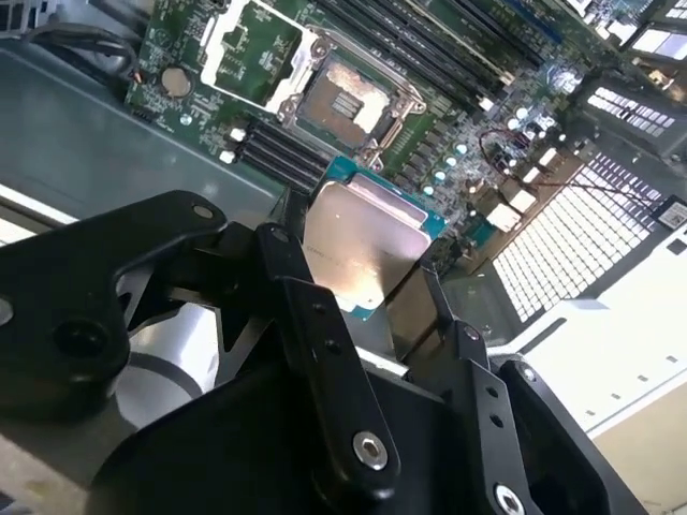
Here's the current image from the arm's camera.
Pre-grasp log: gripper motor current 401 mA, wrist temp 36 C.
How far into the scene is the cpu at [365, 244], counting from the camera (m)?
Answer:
0.140 m
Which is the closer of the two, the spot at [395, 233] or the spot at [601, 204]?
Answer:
the spot at [395, 233]
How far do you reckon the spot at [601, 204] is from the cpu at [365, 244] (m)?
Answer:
0.210 m
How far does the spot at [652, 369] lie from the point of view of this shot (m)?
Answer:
0.509 m
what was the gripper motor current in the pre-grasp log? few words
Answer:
401 mA
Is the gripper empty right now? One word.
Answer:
No
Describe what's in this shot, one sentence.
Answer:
A black robotic gripper holds a metal-lidded processor over a green motherboard with an open socket and memory slots.
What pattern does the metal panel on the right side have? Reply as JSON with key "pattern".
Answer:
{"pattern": "grid of perforations"}
